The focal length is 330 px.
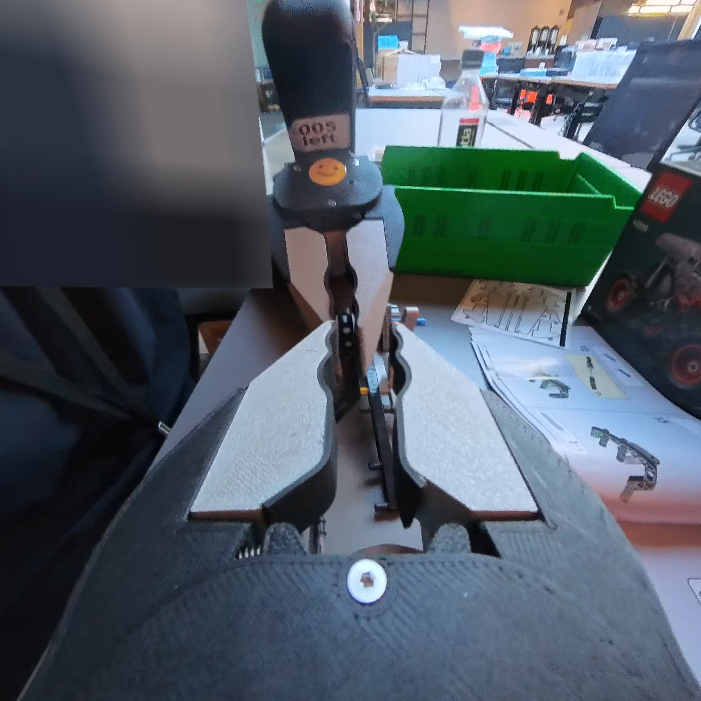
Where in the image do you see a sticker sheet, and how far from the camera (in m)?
[515, 308], 0.345 m

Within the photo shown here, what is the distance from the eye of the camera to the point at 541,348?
29.3 cm

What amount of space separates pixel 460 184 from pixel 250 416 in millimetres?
534

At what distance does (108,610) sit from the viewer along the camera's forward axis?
2.01 inches

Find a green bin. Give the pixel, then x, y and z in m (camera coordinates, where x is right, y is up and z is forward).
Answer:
[503, 219], at (0.162, 0.137, 0.336)

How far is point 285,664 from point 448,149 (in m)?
0.570

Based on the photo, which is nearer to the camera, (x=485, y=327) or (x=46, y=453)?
(x=46, y=453)

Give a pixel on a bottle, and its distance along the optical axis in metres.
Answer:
(465, 105), 0.487 metres

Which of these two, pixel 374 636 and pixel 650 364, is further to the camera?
pixel 650 364

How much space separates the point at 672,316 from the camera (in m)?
0.232

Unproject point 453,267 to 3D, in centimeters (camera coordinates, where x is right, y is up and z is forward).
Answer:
(12.7, 10.1, 38.9)

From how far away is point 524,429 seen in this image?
0.080 m

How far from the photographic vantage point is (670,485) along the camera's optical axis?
165 mm

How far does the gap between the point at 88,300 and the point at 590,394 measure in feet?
1.277

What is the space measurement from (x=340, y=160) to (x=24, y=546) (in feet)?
1.047

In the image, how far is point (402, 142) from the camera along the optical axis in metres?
1.019

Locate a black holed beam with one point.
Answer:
[346, 329]

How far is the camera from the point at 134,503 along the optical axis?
0.217ft

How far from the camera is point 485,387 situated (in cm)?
26.5

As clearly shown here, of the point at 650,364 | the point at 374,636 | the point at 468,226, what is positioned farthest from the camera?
the point at 468,226

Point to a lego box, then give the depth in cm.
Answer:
(693,304), 21.7 cm

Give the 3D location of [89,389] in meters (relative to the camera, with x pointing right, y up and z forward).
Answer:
(-0.189, -0.028, 0.250)
